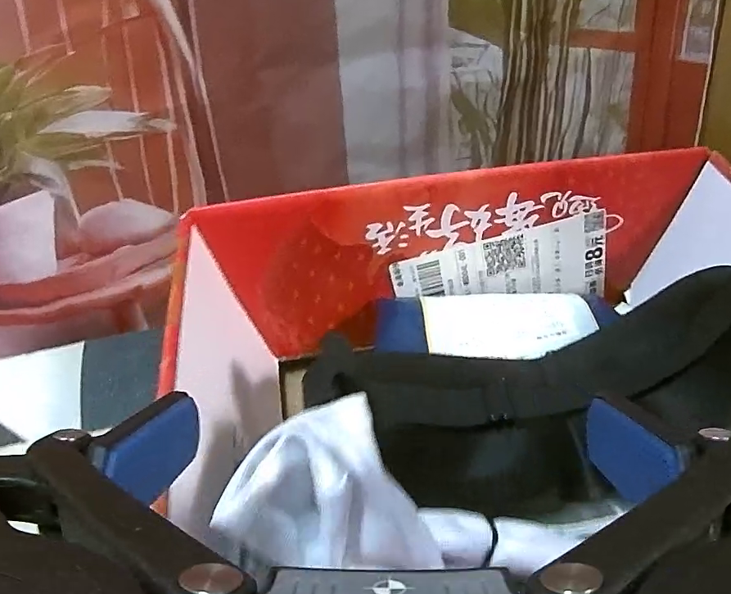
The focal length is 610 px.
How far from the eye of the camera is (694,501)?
7.3cm

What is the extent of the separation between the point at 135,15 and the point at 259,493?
35.6 centimetres

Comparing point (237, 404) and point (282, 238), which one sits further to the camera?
point (282, 238)

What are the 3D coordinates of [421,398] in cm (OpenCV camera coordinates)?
(2.4, 4.4, 26.1)

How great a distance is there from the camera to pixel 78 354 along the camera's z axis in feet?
1.362

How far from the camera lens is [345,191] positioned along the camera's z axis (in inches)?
11.91

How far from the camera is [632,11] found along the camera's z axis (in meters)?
0.473

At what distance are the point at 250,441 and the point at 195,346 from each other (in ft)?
0.180

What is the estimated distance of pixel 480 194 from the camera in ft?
1.026

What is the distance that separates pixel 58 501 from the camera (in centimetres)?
8.0

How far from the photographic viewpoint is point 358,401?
18.8cm

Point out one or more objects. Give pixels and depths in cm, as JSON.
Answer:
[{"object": "black garment", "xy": [550, 381], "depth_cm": 26.7}, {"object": "white cloth", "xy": [321, 496], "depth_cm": 17.7}, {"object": "red cardboard box", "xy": [321, 266], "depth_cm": 32.9}]

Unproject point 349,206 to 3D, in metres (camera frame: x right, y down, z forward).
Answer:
(-0.008, -0.046, 0.306)

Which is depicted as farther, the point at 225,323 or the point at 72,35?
the point at 72,35

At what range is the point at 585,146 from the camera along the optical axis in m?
0.554

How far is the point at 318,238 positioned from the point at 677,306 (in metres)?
0.185

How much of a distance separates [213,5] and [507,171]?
0.832 ft

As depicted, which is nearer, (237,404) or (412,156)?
(237,404)
